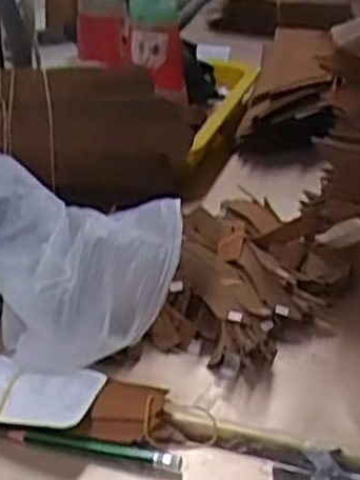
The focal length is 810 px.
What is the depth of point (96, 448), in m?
0.444
